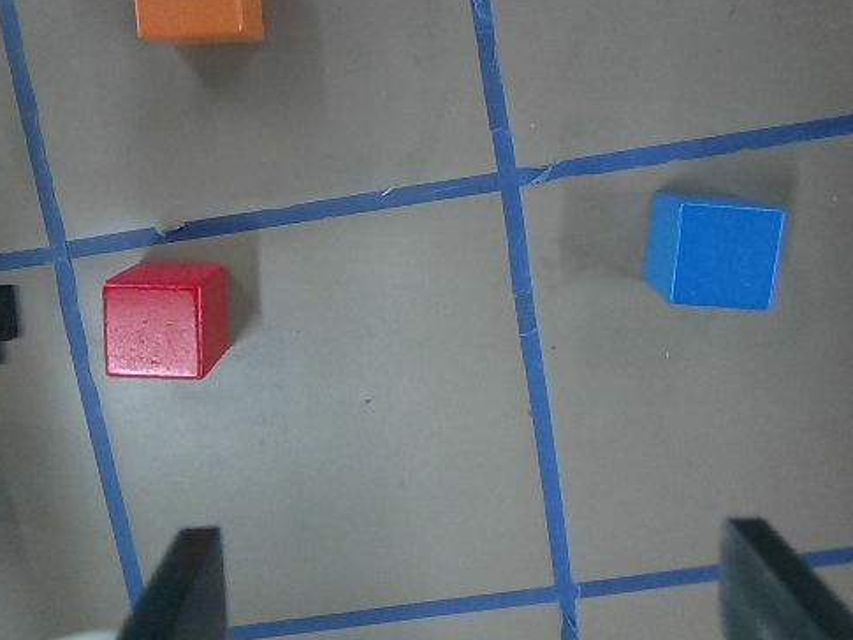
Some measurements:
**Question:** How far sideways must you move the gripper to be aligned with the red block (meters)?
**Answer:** Should be 0.125 metres left.

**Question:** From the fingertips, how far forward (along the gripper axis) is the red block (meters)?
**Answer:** Looks like 0.221 metres.

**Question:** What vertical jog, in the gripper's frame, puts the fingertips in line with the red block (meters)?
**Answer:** Offset is 0.009 metres up.

